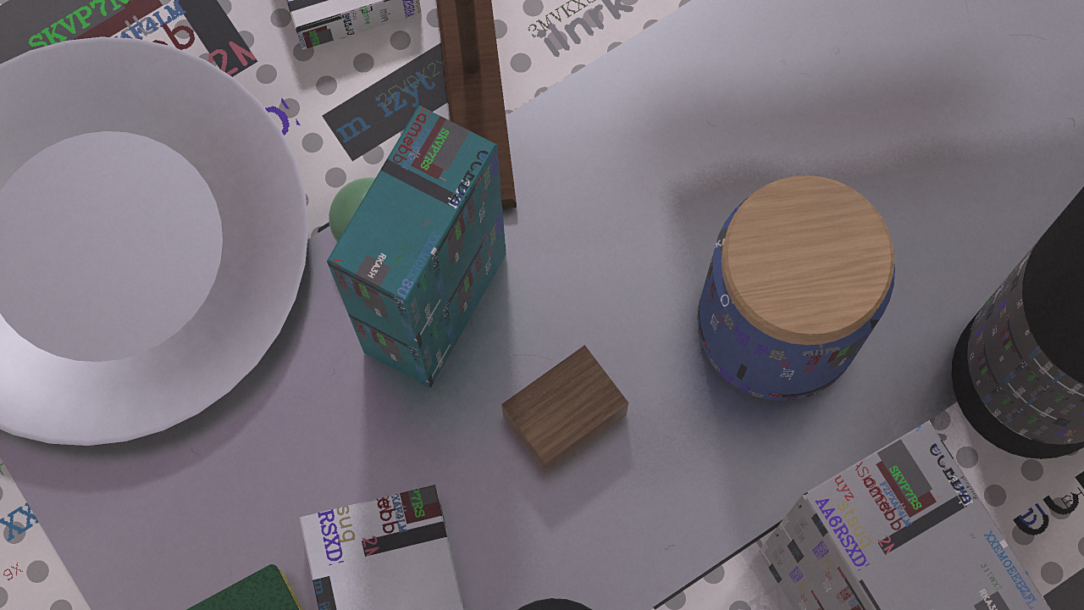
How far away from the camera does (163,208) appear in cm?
101.7

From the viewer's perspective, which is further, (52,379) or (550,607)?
(52,379)

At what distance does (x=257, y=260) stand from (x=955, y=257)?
37.0cm

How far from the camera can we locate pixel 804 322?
87.3 cm

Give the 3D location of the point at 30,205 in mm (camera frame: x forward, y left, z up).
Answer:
(1018, 274, 53)

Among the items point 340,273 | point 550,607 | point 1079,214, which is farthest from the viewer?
point 550,607

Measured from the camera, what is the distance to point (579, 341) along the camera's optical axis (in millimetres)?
1001

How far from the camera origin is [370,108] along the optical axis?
1036 millimetres

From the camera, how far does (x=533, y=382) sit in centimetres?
96.4

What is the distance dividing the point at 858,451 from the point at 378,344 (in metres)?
0.254

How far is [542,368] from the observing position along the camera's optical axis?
99.7 cm

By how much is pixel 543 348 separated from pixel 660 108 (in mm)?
149

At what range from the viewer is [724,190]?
102.2cm

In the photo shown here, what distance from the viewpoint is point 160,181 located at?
1021 mm

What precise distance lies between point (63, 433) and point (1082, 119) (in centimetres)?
56.5

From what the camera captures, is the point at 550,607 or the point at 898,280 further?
the point at 898,280

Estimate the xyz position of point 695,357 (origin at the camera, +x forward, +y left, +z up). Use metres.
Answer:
(0.998, -0.081, -0.027)
